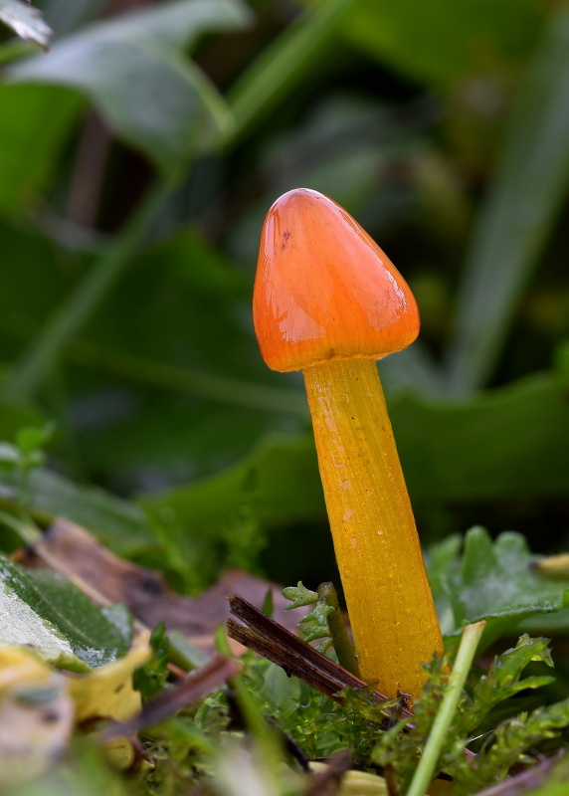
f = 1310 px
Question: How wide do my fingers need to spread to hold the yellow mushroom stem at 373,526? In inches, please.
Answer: The estimated width of the yellow mushroom stem at 373,526 is 0.4 inches.

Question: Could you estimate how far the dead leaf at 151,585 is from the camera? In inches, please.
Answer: Along the camera's viewing axis, the dead leaf at 151,585 is 7.7 inches out.

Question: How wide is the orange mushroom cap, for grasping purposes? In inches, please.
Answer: The physical width of the orange mushroom cap comes out to 0.8 inches.

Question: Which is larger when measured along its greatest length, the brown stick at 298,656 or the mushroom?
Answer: Out of the brown stick at 298,656 and the mushroom, the one that is bigger in person is the mushroom.

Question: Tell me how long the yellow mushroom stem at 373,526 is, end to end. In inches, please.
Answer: The physical length of the yellow mushroom stem at 373,526 comes to roughly 1.5 inches.

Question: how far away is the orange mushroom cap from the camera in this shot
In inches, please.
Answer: From where the picture was taken, the orange mushroom cap is about 5.7 inches away.

